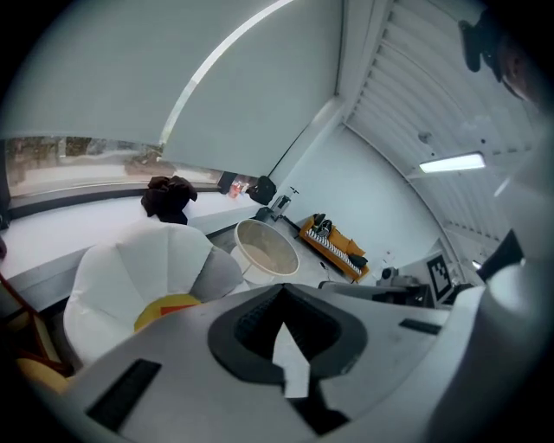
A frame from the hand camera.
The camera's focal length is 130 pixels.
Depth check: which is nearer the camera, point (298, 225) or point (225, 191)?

point (225, 191)

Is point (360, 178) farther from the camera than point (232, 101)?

yes

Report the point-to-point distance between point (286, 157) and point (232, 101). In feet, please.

~5 feet

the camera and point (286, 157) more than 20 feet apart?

no

